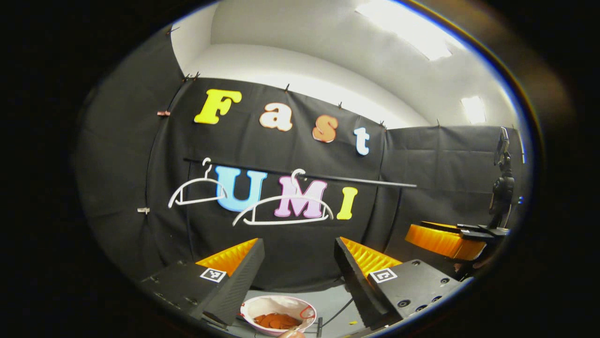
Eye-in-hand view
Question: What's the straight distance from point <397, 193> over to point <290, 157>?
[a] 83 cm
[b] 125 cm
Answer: [a]

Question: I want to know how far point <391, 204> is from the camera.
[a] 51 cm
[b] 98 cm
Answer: [b]

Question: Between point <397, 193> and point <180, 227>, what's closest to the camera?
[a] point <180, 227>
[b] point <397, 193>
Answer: [a]

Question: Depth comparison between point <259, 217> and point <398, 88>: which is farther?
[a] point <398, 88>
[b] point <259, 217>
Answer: [a]

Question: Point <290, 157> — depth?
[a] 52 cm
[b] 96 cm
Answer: [b]

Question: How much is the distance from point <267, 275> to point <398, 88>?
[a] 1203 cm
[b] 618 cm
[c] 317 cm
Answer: [c]

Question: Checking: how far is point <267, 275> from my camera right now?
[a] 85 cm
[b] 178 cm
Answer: [a]

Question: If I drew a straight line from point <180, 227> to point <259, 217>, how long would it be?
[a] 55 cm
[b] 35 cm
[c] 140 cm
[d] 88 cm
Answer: [a]

